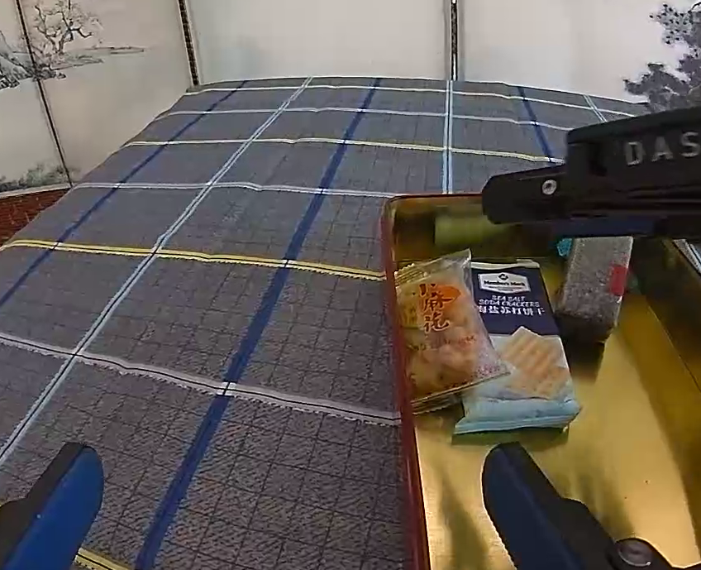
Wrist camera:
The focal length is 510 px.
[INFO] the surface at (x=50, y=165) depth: 1173 millimetres
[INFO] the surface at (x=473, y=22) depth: 770 millimetres
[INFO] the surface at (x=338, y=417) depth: 233 millimetres
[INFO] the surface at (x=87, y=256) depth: 355 millimetres
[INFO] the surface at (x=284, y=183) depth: 433 millimetres
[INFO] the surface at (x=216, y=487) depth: 201 millimetres
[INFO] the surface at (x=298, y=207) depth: 395 millimetres
